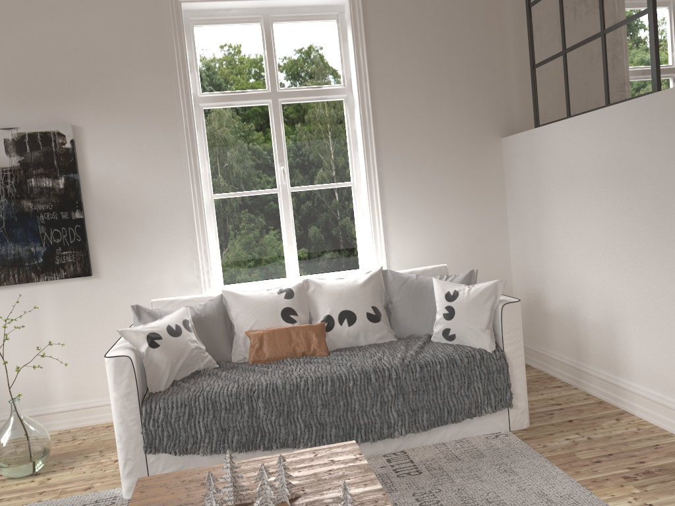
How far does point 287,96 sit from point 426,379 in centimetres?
213

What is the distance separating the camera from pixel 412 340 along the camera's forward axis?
3.08 meters

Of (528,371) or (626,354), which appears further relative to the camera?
(528,371)

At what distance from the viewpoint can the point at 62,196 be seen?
346 cm

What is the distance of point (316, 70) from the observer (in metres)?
3.94

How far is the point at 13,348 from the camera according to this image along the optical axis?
3484 mm

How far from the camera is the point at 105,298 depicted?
3.57 metres

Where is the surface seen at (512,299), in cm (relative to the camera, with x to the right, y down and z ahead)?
(86, 23, 287)

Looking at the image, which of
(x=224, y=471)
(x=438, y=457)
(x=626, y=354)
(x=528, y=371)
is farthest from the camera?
(x=528, y=371)

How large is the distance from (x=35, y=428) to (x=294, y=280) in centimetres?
174

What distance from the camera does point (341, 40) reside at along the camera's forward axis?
3932mm

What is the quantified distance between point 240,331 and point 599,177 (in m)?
2.01

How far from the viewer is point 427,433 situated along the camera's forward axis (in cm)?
278

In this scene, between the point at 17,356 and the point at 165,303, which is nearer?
the point at 165,303

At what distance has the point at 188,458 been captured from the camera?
2.58 m

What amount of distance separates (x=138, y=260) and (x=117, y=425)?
1313 mm

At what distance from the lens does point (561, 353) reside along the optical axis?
11.6 ft

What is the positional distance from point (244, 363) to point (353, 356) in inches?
21.4

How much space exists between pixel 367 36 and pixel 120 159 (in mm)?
1738

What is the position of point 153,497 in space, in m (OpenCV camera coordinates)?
(-0.59, 0.79, 1.88)

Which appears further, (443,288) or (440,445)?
(443,288)

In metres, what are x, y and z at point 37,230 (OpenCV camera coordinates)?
(-1.77, -0.13, 3.44)

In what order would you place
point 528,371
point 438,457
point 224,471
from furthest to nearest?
point 528,371 → point 438,457 → point 224,471
